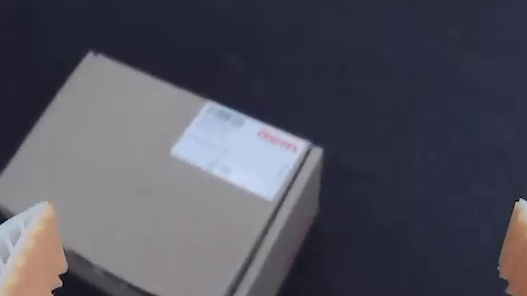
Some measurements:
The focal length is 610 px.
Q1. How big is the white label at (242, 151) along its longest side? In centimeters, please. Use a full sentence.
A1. The longest side of the white label at (242, 151) is approximately 7 cm.

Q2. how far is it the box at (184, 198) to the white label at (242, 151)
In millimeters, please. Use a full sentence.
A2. The actual distance between the box at (184, 198) and the white label at (242, 151) is close to 44 mm.

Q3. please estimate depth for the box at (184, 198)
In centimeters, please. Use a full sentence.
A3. The box at (184, 198) is at a depth of 34 cm.

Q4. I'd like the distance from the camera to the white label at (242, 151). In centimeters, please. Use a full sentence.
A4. The camera is separated from the white label at (242, 151) by 35 cm.

